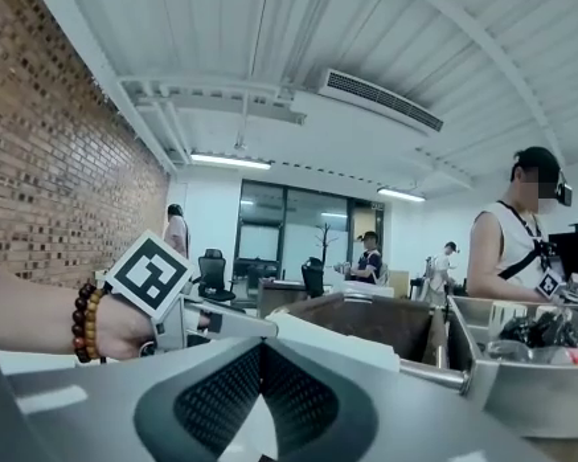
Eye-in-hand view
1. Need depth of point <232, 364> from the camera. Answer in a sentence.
Measured from the camera, point <232, 364> is 8.2 cm away.
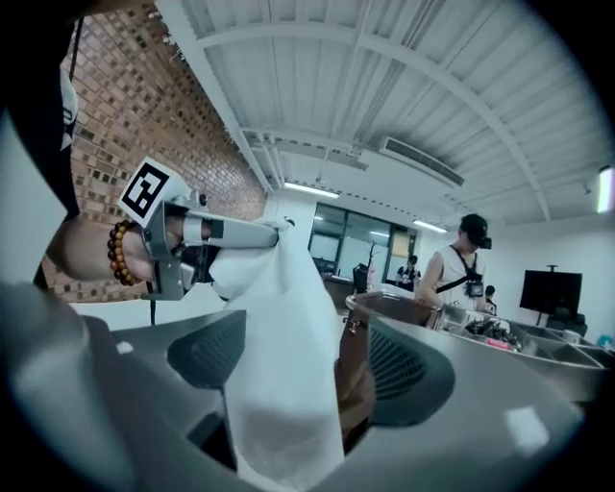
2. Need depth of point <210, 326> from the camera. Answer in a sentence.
Measured from the camera, point <210, 326> is 6.0 cm away.
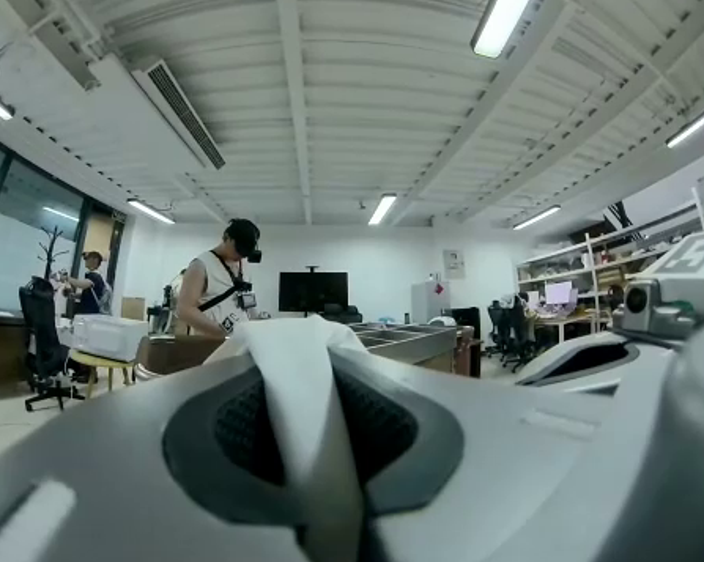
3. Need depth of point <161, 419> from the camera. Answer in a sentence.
Measured from the camera, point <161, 419> is 5.1 cm away.
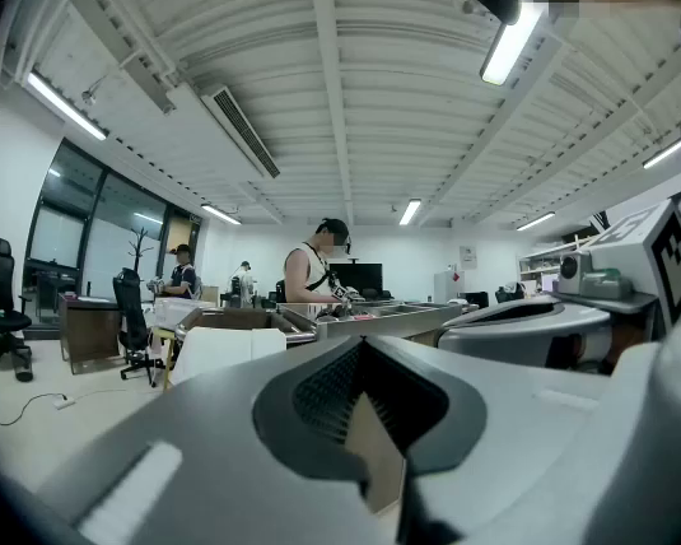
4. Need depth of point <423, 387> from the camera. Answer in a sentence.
Measured from the camera, point <423, 387> is 7.0 cm away.
